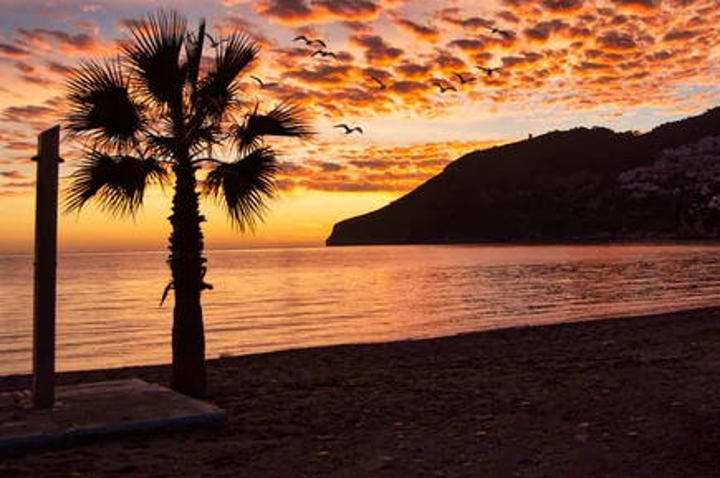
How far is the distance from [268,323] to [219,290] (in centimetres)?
2836

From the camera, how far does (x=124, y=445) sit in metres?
8.37

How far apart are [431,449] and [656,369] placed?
21.4ft

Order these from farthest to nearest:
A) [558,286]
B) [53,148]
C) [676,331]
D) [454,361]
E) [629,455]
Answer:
1. [558,286]
2. [676,331]
3. [454,361]
4. [53,148]
5. [629,455]

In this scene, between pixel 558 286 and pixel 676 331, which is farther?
pixel 558 286

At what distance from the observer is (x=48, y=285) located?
29.4ft

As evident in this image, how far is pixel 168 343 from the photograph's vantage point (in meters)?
23.8

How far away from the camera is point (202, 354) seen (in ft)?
37.4

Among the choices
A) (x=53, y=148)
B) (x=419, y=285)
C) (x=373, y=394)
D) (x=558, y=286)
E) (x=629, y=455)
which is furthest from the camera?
(x=419, y=285)

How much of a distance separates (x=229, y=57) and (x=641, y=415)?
324 inches

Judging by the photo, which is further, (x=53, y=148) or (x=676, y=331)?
(x=676, y=331)

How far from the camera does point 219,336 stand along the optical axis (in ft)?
83.0

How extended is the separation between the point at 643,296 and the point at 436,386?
27.1m

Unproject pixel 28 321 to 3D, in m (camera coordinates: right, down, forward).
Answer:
(-15.57, 3.88, 32.61)

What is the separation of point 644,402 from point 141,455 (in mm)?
7116

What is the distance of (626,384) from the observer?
11.7 m

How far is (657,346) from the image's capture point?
15.8m

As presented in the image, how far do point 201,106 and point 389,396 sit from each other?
5.71 meters

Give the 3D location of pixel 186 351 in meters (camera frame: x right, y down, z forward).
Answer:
(-2.81, 1.81, 11.22)

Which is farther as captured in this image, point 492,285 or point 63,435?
point 492,285

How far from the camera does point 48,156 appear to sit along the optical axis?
29.8ft

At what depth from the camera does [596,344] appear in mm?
16703

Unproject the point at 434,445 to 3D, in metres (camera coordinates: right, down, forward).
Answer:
(0.91, 2.52, 8.50)
